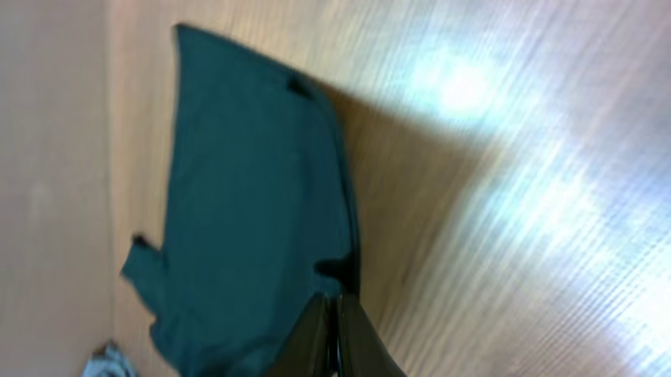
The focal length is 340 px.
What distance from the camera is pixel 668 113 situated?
19.6 cm

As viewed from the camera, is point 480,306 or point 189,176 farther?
point 189,176

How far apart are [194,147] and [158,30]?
0.15 m

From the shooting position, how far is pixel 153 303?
25.05 inches

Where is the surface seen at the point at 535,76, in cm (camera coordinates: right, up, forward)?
(13.6, 7.4, 22.6)

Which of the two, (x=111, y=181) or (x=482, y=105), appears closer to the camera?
(x=482, y=105)

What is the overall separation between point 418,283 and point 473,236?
7.3cm

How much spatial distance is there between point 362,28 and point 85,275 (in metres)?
0.73

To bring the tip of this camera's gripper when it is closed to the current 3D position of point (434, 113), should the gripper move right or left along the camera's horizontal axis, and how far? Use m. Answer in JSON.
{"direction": "right", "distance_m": 0.081}

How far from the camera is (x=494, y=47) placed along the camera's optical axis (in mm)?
235

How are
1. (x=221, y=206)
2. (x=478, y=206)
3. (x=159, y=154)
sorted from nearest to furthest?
(x=478, y=206) → (x=221, y=206) → (x=159, y=154)

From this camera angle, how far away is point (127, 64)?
1.612ft

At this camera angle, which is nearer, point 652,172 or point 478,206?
point 652,172

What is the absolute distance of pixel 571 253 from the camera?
9.51 inches

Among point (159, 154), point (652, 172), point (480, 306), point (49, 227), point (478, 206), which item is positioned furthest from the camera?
point (49, 227)

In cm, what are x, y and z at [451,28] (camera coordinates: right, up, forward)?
(8.7, 11.6, 24.6)

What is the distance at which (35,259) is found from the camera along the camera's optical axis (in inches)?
23.01

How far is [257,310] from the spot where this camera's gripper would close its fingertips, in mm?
384

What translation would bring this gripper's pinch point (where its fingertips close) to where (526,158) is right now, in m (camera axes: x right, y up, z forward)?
(0.139, 0.055, 0.147)

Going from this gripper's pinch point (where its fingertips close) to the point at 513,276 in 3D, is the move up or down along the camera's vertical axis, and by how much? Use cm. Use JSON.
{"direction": "down", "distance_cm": 3.7}

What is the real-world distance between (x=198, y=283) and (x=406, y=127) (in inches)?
15.93

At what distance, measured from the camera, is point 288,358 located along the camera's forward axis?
61mm

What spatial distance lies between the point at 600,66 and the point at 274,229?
0.32 m

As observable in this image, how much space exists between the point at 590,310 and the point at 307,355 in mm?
272

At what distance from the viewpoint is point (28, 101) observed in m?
0.47

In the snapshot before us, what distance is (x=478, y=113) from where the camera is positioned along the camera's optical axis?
0.825 ft

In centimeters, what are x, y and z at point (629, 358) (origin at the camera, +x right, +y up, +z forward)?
(21.0, -12.1, 23.9)
